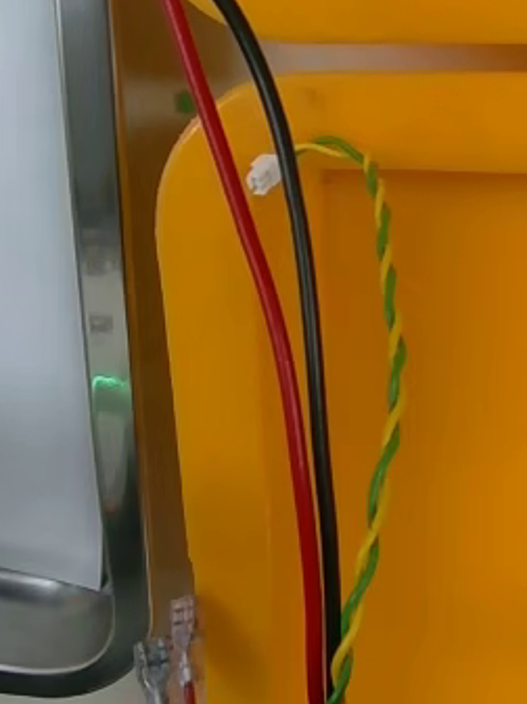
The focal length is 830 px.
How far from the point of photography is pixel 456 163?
0.13m

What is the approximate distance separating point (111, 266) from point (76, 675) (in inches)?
4.89

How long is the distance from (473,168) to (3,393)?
0.16 metres

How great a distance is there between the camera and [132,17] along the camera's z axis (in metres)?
0.18

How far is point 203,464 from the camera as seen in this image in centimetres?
15.9

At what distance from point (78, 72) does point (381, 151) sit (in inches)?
2.95

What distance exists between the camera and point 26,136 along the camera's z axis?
20.8 centimetres

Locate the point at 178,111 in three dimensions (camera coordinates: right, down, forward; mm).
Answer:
(-20, -58, 203)

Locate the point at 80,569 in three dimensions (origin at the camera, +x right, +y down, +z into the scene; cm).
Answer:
(-5.6, 6.7, 25.8)

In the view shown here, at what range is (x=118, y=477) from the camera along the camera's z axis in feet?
0.69

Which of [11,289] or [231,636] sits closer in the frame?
[231,636]

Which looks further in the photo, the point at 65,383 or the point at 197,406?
the point at 65,383

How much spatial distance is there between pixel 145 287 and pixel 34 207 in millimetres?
39

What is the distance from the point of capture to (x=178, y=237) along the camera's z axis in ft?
0.46

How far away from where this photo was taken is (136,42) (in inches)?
7.36

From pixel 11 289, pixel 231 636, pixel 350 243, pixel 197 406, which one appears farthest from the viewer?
pixel 11 289

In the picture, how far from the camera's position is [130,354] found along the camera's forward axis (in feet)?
0.65
